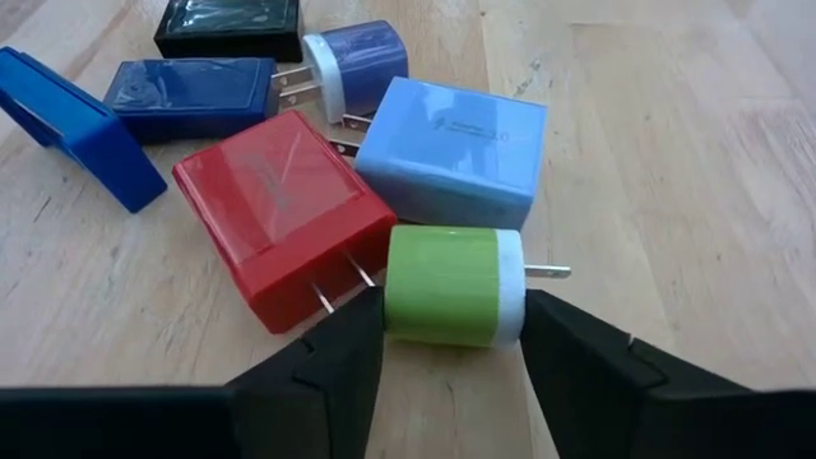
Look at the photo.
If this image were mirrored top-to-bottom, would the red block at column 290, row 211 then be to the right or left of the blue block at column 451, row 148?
Left.

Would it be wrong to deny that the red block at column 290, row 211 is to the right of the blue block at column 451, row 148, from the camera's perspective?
No.

